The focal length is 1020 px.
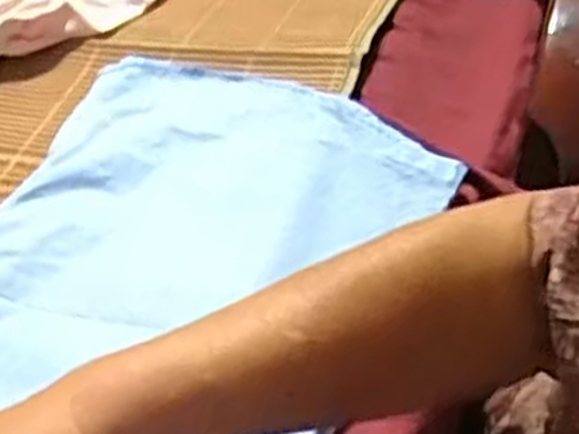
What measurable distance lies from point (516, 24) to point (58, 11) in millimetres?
374

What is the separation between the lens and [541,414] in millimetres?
508

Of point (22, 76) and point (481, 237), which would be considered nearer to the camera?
point (481, 237)

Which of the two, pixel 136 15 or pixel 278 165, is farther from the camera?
pixel 136 15

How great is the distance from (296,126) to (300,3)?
0.17 meters

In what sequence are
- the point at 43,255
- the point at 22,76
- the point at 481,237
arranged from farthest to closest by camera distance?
the point at 22,76 → the point at 43,255 → the point at 481,237

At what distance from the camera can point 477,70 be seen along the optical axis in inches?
30.71

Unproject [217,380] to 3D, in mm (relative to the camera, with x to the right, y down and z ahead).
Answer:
(-27, 62, 396)

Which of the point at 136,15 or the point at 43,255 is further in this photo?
the point at 136,15

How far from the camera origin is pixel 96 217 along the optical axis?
0.67 metres

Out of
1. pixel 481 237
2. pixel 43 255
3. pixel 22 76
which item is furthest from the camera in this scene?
pixel 22 76

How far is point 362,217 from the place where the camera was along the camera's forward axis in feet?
2.11

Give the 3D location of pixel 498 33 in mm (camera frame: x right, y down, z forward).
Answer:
(168, -148, 819)

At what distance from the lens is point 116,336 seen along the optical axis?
0.59 metres

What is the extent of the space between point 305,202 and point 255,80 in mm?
131

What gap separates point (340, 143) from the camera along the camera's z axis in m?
0.68

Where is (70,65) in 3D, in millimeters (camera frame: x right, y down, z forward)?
(-177, -123, 817)

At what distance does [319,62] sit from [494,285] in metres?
0.36

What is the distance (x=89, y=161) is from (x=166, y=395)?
0.34 meters

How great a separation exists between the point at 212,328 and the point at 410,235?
0.09 metres

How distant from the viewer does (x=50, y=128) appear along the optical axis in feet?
2.54

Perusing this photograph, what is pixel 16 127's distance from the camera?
0.78 meters

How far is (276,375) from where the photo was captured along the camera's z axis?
0.41m
